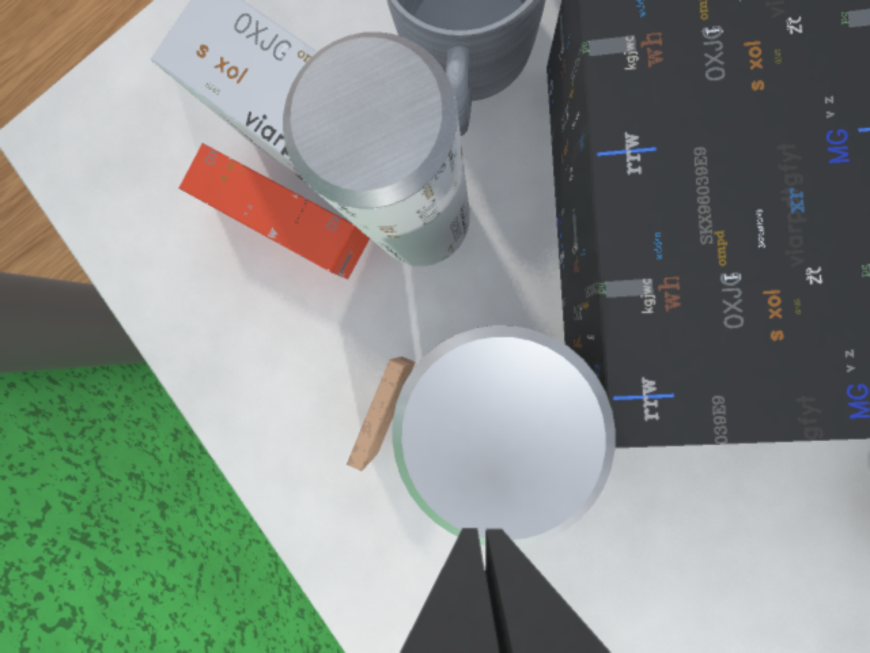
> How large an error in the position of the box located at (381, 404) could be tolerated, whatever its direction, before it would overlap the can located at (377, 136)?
5.0 centimeters.
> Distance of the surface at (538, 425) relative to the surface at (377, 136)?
10.2 centimeters.
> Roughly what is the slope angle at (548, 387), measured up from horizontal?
0°.
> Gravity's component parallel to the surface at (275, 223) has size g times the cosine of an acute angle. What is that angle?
90°.
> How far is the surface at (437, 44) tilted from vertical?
0°.
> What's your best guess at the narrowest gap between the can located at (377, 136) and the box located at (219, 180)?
0.4 centimeters.
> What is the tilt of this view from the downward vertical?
6°.
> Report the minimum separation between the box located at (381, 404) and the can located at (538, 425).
1.0 centimeters.
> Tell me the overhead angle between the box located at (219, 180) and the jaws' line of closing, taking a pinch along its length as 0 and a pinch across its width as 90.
29°.
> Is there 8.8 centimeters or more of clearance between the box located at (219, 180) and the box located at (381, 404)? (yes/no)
No.
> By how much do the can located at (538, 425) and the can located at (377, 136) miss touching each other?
4.2 centimeters.
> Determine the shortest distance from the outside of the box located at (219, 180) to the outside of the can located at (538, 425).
6.7 centimeters.
